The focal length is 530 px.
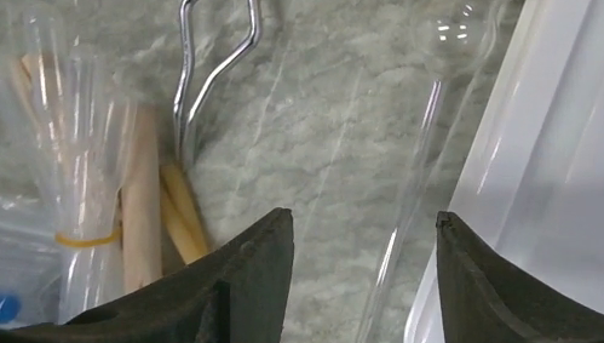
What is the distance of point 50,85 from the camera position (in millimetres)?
251

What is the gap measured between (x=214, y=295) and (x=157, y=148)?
0.481 ft

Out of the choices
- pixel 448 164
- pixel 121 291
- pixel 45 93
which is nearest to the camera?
pixel 448 164

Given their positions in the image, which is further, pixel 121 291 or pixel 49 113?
pixel 49 113

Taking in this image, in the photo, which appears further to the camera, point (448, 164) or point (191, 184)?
point (191, 184)

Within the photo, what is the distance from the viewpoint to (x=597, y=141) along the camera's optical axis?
16.7 cm

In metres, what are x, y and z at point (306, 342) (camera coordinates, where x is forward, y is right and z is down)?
(0.228, 0.003, 0.073)

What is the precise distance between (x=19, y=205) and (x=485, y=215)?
0.204 m

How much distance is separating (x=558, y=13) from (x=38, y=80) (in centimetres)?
21.8

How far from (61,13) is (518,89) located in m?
0.203

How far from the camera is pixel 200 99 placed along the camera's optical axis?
0.233m

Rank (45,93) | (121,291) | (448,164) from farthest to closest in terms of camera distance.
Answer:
1. (45,93)
2. (121,291)
3. (448,164)

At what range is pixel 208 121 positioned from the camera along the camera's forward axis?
0.763ft

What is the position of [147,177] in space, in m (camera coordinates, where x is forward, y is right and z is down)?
(0.222, -0.061, 0.002)

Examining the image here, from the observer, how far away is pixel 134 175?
0.220 meters

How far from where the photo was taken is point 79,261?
0.731ft

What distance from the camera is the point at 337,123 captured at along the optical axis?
0.213 m

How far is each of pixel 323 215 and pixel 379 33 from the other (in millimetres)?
77

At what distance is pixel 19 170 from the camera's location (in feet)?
0.884

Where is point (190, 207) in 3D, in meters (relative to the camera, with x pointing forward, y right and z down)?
(0.235, -0.047, 0.015)

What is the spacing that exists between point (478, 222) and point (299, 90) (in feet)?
0.292

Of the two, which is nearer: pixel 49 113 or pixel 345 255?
pixel 345 255

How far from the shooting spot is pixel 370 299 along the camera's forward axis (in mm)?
216
